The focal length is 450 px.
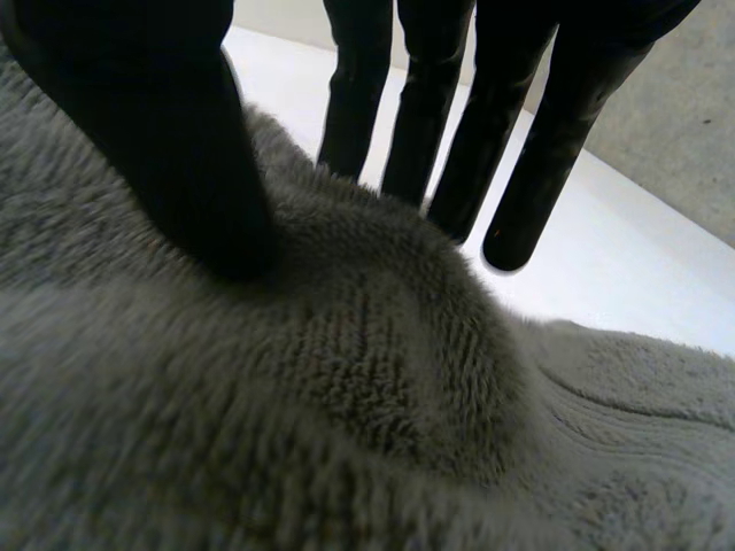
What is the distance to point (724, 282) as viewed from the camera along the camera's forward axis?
0.42m

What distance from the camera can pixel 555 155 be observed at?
0.12 metres

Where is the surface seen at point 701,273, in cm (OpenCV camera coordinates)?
(31.4, 0.2, 41.7)

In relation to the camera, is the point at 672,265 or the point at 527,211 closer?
the point at 527,211

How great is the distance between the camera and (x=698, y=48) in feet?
1.79

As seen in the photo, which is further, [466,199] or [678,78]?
[678,78]

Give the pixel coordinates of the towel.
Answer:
(379, 344)

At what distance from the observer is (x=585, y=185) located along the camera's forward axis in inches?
20.73

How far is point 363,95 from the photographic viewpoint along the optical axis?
0.487ft

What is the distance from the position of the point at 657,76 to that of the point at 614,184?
16.1 cm

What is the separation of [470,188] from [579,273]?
0.27 metres

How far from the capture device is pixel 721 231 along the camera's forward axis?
20.34 inches

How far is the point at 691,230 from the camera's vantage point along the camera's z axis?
0.51 m

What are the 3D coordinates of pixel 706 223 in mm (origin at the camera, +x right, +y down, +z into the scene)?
(406, -57, 530)

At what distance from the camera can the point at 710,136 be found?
531 mm

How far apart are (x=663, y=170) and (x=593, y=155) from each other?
0.10 metres

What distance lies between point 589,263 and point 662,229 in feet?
0.60
